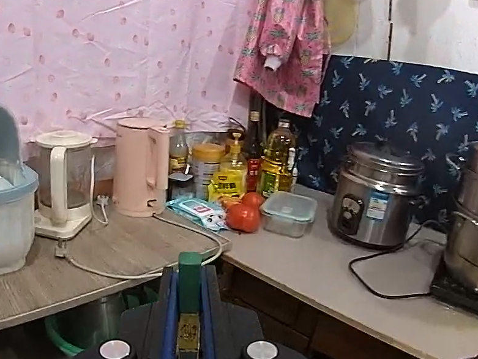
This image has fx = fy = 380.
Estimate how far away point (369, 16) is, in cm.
116.7
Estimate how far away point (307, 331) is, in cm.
87.9
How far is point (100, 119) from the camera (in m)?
1.006
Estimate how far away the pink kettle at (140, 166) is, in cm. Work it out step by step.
True size ~ 13.9 cm
Edge pixels: (115, 166), (168, 168)
Apparent size = sqrt((168 - 115)**2 + (168 - 166)**2) = 53 px
Distance = focal length * true size / apparent size = 380 * 13.9 / 53 = 99.7 cm
